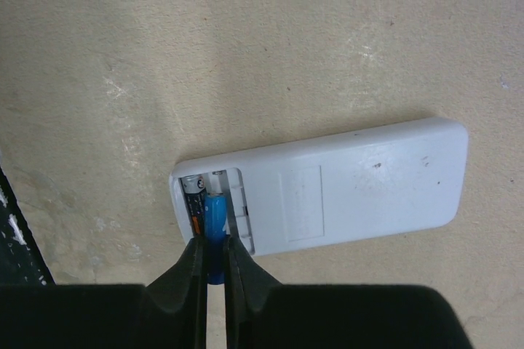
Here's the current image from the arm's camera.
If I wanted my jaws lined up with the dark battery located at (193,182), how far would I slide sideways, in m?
0.011 m to the left, roughly.

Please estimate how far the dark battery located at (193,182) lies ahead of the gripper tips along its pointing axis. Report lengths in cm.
The dark battery located at (193,182) is 1.6 cm ahead.

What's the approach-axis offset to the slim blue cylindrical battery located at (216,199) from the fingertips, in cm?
I'd say 0.6 cm.

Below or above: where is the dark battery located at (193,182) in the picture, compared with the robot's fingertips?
In the picture, the dark battery located at (193,182) is above the robot's fingertips.

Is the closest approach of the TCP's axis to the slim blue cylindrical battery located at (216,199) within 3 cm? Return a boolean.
true

